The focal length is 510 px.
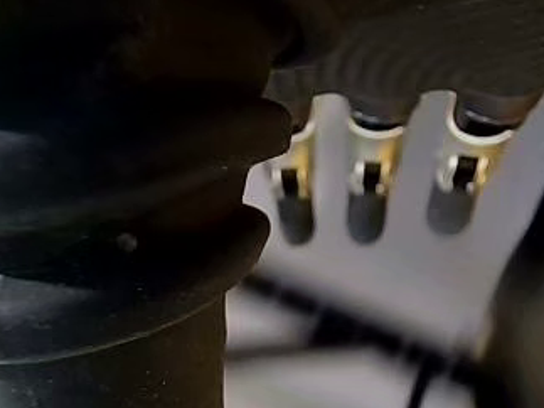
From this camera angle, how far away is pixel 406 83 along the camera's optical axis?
99mm

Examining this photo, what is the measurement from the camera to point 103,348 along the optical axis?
6.0 cm

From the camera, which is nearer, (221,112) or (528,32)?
(221,112)

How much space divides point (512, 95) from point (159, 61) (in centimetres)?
8.0

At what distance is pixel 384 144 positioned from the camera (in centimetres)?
16.0

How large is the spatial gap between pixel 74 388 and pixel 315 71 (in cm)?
6.4

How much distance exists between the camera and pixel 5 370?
0.196ft

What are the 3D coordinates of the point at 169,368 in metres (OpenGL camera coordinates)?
(-0.014, -0.022, -0.066)

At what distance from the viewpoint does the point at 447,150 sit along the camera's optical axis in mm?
154

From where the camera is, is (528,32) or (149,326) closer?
(149,326)

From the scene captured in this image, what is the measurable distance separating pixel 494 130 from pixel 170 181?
108 millimetres

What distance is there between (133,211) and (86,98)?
0.039ft

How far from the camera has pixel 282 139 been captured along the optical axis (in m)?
0.07

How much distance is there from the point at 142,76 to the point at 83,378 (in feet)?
0.12

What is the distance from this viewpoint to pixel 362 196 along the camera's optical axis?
0.583 ft

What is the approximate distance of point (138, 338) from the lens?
0.06 meters

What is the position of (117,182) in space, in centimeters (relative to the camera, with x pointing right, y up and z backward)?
(-1.5, 0.2, -5.1)

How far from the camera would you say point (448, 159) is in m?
0.15

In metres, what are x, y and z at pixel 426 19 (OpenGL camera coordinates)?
(0.023, 0.027, -0.080)
